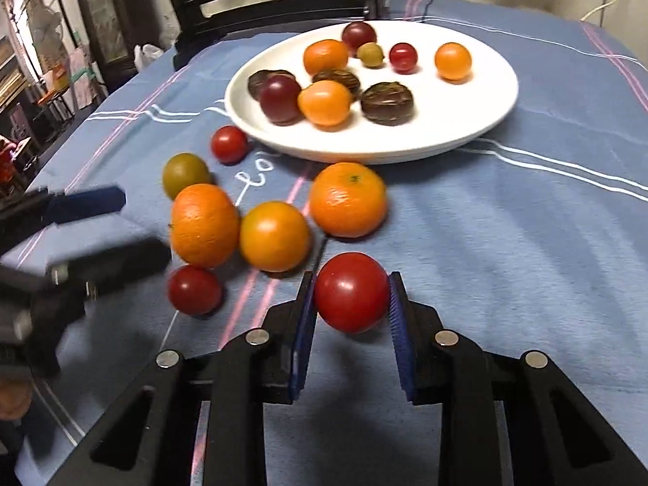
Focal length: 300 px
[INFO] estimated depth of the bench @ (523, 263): 145 mm
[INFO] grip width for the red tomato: 27 mm
